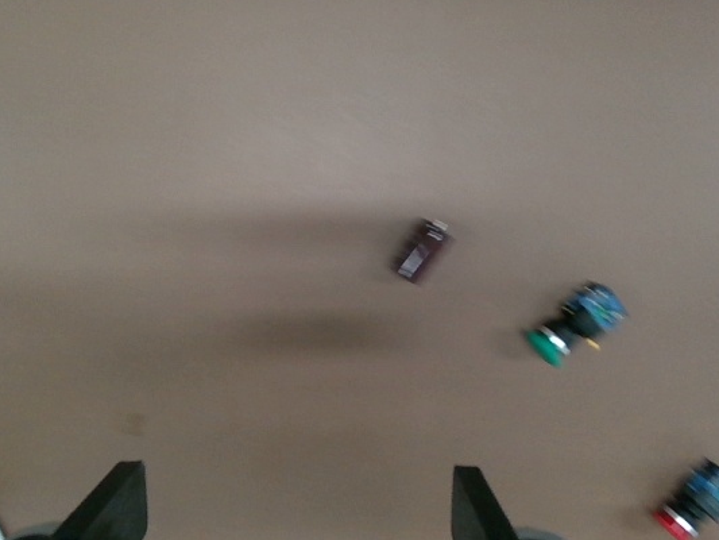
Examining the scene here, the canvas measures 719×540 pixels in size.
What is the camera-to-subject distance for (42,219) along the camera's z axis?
1.477 ft

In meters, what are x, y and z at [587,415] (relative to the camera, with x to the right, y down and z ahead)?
(0.217, 0.139, 0.501)

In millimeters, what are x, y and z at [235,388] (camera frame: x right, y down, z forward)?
(-117, 111, 483)

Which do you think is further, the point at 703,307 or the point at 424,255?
the point at 703,307

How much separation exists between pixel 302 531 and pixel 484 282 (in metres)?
0.304

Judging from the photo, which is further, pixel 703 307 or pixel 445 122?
pixel 703 307

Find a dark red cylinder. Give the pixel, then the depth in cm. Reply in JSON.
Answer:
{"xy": [422, 249], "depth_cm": 44.6}

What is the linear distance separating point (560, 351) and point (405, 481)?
19.3cm

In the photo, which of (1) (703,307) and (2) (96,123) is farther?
(1) (703,307)

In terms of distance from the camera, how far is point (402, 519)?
513mm

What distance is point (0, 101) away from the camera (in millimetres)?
433

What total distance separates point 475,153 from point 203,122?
23.5 centimetres

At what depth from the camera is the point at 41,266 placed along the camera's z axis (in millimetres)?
457

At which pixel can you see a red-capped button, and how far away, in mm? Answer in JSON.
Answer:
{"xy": [699, 501], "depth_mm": 493}

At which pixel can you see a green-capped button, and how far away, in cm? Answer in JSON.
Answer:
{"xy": [571, 326], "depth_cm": 46.3}

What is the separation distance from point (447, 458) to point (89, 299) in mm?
368

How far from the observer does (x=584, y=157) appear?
1.509ft

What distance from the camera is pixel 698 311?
19.19 inches

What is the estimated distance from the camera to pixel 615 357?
0.492 meters

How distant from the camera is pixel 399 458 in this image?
0.501 meters
